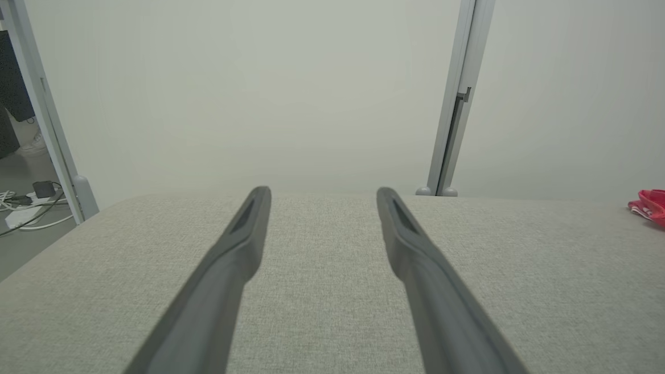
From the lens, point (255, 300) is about 25.6 centimeters away.
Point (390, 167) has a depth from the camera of 73.9 centimeters.
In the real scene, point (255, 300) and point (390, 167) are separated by 55.4 centimeters, point to point.
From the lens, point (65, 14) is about 59.3 centimeters away.
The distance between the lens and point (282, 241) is 33.5 centimeters.
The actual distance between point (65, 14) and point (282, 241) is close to 77.0 centimeters.
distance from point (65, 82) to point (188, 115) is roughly 32.7 centimeters
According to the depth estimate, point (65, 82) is 66.8 centimeters from the camera.
